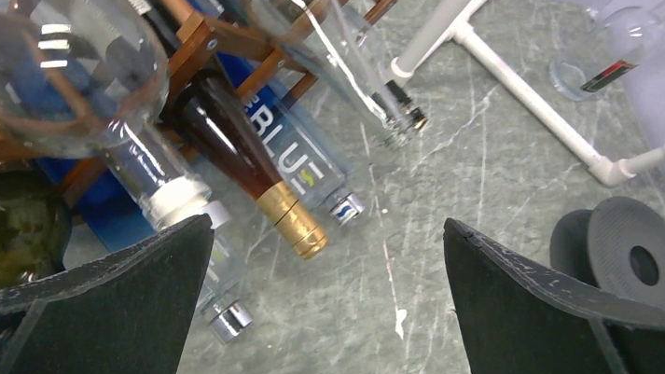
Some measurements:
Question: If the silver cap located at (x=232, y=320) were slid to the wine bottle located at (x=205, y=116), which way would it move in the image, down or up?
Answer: up

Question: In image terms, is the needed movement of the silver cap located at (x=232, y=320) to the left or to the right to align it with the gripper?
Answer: right

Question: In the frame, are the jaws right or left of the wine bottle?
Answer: right

